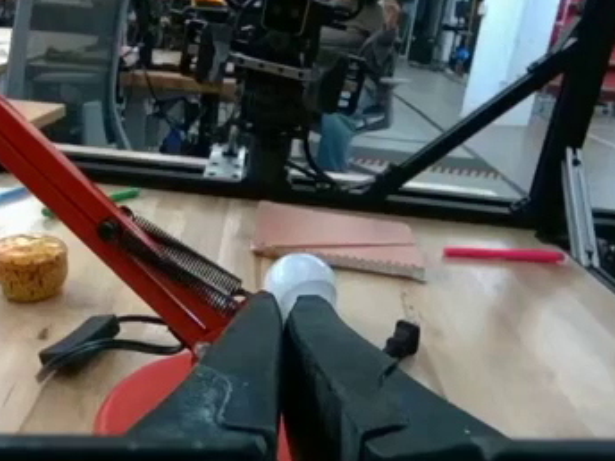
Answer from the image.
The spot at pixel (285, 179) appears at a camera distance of 75.5 centimeters.
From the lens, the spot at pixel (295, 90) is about 60.4 centimeters away.
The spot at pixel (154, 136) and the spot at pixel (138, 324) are 196.0 centimeters apart.
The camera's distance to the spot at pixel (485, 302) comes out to 56.9 centimeters.
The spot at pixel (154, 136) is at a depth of 228.3 centimeters.
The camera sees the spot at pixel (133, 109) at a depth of 214.8 centimeters.
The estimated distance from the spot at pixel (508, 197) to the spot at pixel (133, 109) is 167.0 centimeters.
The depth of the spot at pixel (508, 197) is 83.2 centimeters.
